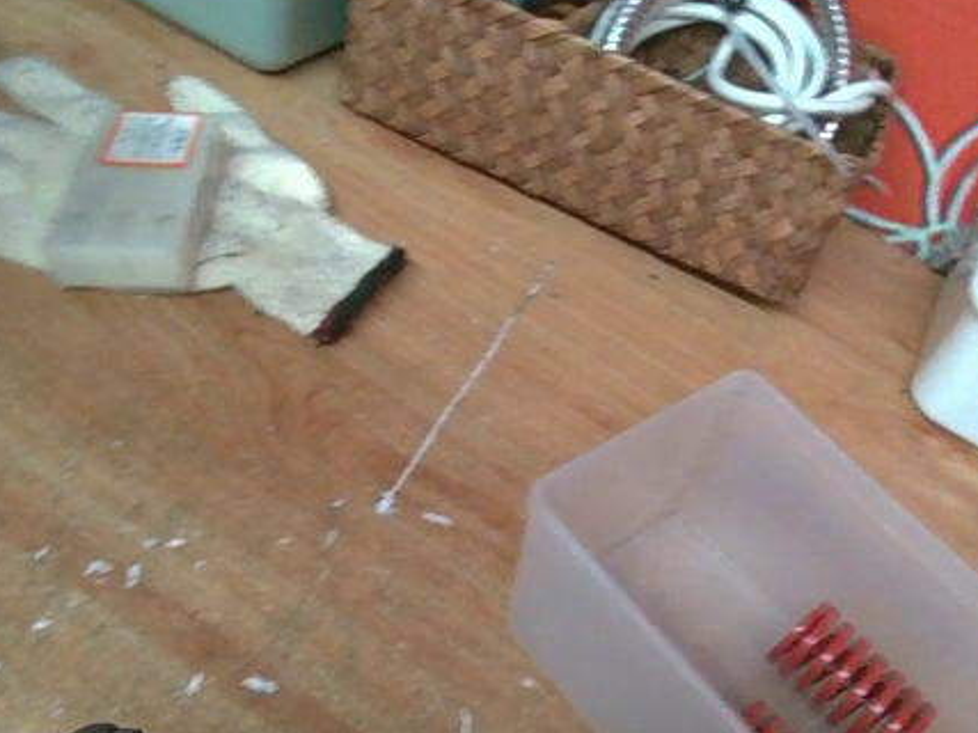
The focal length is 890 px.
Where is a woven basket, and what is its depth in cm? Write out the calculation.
Position in the image: (498, 88)
Opposite edges: (347, 41), (842, 208)
Size in pixels = sqrt((842 - 347)**2 + (208 - 41)**2) = 522 px
Actual size ~ 25.1 cm
Depth = focal length * actual size / size in pixels = 890 * 25.1 / 522 = 42.8 cm
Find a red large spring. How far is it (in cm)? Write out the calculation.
Position in the image: (834, 665)
Opposite edges: (827, 713), (883, 656)
Size in pixels = sqrt((883 - 827)**2 + (713 - 656)**2) = 80 px
Actual size ~ 2.9 cm
Depth = focal length * actual size / size in pixels = 890 * 2.9 / 80 = 32.3 cm
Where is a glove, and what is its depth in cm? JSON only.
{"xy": [275, 243], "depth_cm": 37.0}
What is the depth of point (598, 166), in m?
0.426
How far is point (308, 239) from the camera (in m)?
0.378
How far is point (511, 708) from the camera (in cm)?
28.2
